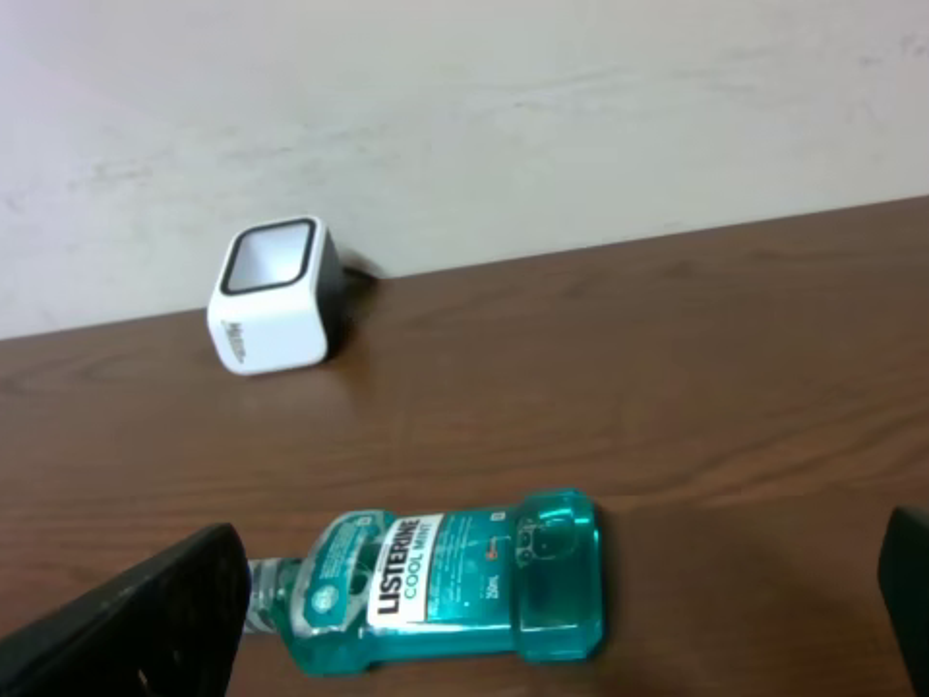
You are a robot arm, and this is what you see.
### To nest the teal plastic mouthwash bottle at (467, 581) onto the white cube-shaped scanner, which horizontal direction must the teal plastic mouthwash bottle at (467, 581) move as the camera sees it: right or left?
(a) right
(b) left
b

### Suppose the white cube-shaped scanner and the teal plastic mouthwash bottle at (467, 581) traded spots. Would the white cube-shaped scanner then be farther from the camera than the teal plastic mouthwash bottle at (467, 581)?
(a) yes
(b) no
b

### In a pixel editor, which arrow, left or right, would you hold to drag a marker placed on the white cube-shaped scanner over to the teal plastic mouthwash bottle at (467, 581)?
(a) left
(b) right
b

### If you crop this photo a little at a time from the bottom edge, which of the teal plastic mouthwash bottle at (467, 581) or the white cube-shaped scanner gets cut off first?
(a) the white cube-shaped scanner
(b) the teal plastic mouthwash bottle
b

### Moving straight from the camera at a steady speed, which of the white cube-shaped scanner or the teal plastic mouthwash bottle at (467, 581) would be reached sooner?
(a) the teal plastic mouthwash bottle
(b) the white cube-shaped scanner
a

